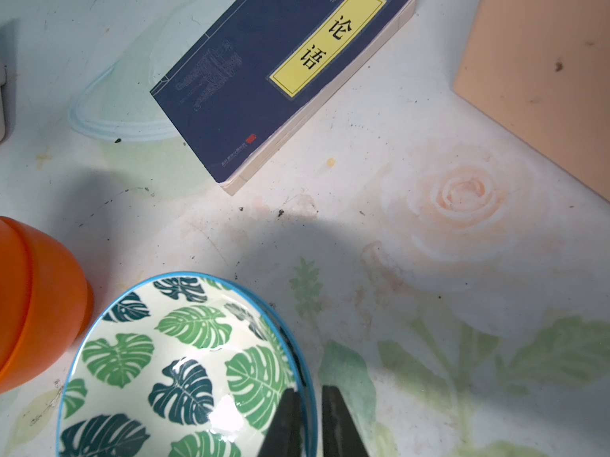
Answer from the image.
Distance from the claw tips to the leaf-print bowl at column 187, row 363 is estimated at 9 centimetres.
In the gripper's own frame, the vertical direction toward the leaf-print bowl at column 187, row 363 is down.
